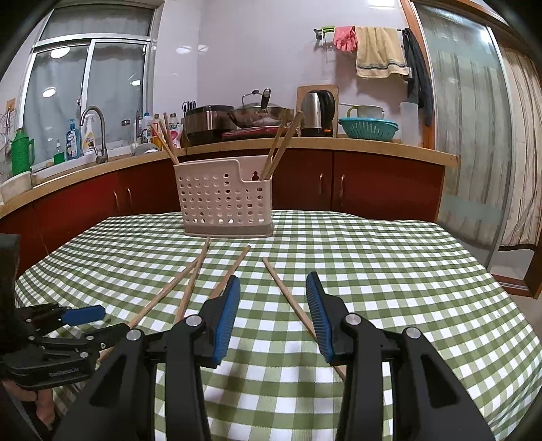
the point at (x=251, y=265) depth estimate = 30.2 centimetres
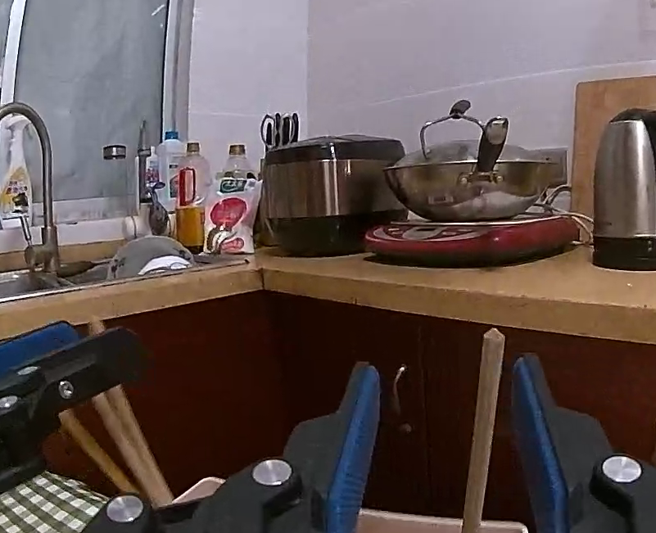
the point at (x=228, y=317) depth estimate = 87.6 centimetres
